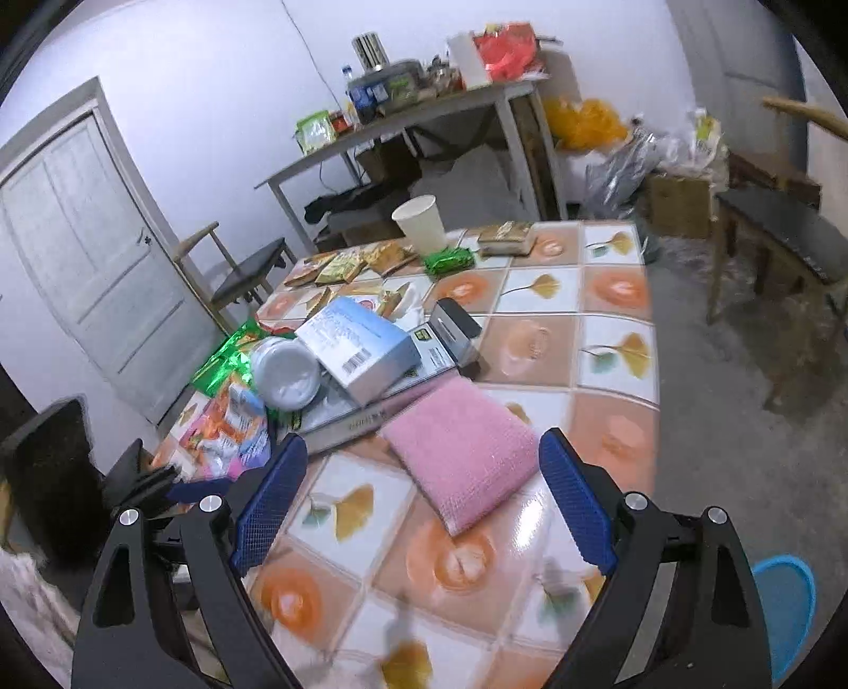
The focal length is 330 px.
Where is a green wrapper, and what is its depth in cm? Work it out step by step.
Pixel: (451, 260)
Edge pixels: (425, 269), (473, 252)
Size in the image = √((473 - 425)² + (269 - 252)²) = 51 px
Physical size ≈ 7.2 cm
Depth = focal length × physical size / size in the image = 330 × 7.2 / 51 = 46.6 cm
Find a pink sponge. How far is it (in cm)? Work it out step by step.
Pixel: (461, 455)
Edge pixels: (417, 484), (512, 412)
Size in the image = √((512 - 417)² + (484 - 412)²) = 119 px
Physical size ≈ 8.1 cm
Depth = focal length × physical size / size in the image = 330 × 8.1 / 119 = 22.5 cm
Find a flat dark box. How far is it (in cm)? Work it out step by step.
Pixel: (451, 339)
Edge pixels: (444, 347), (478, 324)
Size in the image = √((478 - 444)² + (347 - 324)²) = 41 px
Physical size ≈ 3.8 cm
Depth = focal length × physical size / size in the image = 330 × 3.8 / 41 = 30.6 cm
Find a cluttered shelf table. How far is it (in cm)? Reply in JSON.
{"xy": [402, 120], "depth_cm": 80.1}
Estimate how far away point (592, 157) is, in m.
1.229
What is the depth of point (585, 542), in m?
0.070
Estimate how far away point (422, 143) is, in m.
1.897
